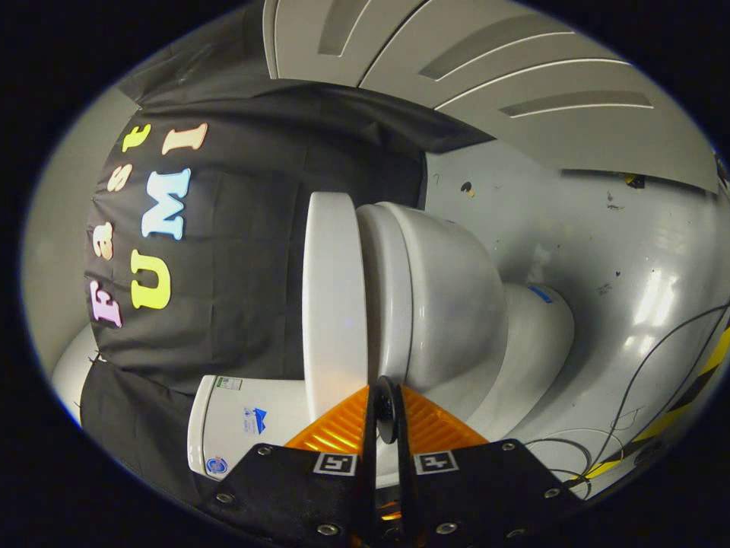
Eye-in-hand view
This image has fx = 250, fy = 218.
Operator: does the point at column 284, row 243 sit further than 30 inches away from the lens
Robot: Yes.
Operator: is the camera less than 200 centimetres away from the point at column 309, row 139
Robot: Yes.
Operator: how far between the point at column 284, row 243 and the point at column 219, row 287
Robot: 40.8 centimetres.
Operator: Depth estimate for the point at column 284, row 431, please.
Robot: 36.3 centimetres.
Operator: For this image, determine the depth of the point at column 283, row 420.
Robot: 39.3 centimetres.
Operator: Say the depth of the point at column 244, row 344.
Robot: 110.8 centimetres.
